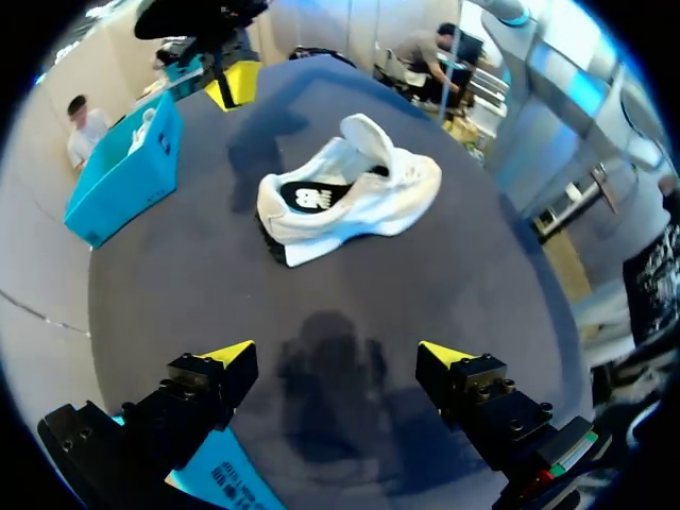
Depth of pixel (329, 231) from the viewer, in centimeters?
27cm.

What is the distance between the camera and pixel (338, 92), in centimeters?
52cm.

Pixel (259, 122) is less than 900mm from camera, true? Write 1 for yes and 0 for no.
1

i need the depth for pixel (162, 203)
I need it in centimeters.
36cm.

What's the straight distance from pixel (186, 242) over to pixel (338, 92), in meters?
0.56m.

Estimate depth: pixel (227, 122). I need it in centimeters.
46cm.

